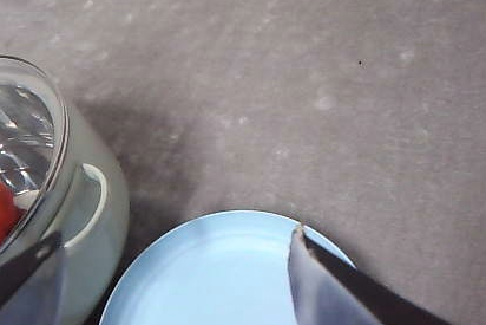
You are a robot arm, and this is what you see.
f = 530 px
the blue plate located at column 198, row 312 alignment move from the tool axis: 16 mm right, then 193 mm down
